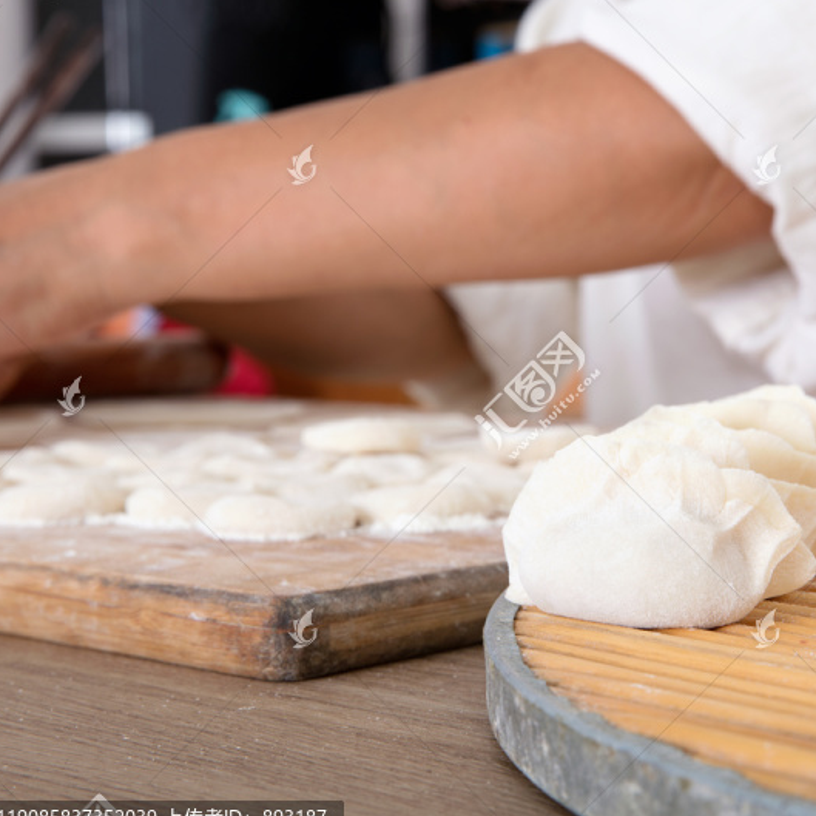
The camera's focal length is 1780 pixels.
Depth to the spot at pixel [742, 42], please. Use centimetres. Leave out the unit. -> 58.9
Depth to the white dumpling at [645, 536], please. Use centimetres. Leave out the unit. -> 42.1
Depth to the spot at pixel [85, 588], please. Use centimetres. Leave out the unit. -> 48.1
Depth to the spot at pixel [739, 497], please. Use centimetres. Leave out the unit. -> 43.0
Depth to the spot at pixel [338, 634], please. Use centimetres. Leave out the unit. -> 45.1
